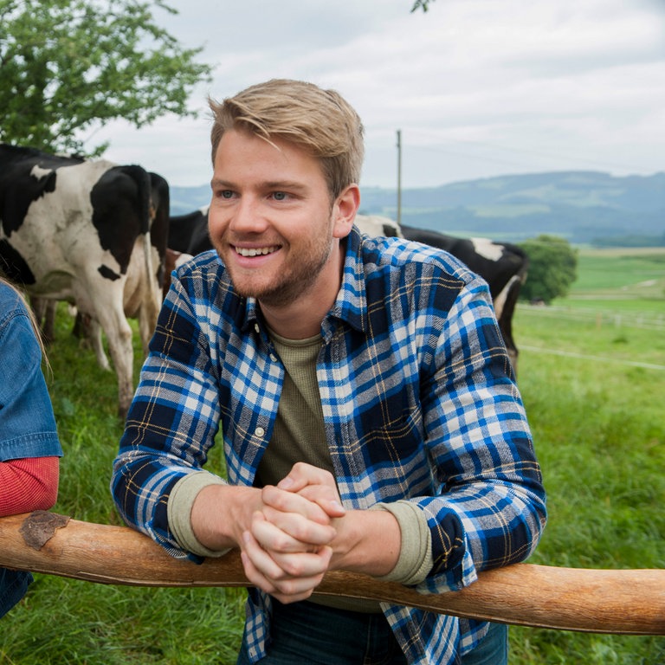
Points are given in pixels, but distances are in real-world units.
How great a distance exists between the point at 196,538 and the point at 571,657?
8.05 feet

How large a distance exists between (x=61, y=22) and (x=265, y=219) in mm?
8674

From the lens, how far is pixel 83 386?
668 centimetres

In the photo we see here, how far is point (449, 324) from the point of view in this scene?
1.78 m

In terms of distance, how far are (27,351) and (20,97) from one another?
302 inches

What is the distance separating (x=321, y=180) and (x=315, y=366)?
46 centimetres

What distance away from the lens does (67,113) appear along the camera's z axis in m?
8.98

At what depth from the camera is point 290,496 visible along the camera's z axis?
1367 millimetres

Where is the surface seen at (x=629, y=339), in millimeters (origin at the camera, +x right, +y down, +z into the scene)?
(12807, 318, 33531)

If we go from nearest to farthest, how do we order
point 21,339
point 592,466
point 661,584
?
point 661,584, point 21,339, point 592,466

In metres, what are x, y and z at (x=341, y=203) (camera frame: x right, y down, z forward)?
(0.02, -0.32, 1.90)

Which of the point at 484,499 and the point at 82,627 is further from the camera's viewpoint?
the point at 82,627

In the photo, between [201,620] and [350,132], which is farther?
[201,620]

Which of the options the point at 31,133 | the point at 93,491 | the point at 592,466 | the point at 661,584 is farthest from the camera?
the point at 31,133

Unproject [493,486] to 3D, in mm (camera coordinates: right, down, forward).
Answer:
(338, 323, 1633)

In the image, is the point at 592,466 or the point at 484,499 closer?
the point at 484,499

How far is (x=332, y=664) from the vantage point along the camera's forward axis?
6.55ft

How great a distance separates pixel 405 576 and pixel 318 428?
559 mm

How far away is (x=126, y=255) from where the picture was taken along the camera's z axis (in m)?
6.60

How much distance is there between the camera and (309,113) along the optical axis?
173 cm

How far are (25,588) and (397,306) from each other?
119 cm

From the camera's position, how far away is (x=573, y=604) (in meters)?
1.52

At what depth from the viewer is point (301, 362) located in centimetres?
195
